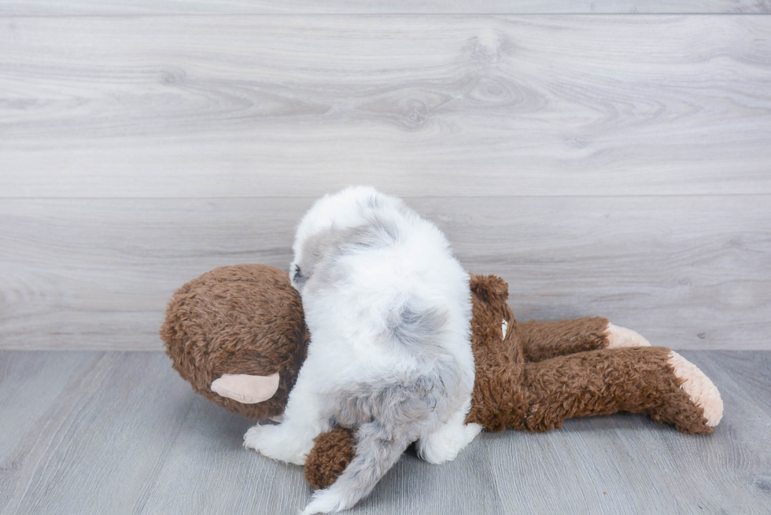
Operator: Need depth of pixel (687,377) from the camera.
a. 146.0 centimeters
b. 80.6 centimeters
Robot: b. 80.6 centimeters
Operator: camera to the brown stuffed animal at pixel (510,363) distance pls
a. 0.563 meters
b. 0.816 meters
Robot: b. 0.816 meters
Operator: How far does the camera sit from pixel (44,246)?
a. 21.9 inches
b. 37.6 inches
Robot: b. 37.6 inches
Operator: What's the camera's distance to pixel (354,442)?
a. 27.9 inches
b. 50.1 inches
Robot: a. 27.9 inches
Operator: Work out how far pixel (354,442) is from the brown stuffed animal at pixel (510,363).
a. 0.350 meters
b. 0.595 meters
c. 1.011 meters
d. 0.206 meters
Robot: d. 0.206 meters
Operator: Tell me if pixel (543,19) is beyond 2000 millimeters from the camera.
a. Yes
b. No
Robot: b. No
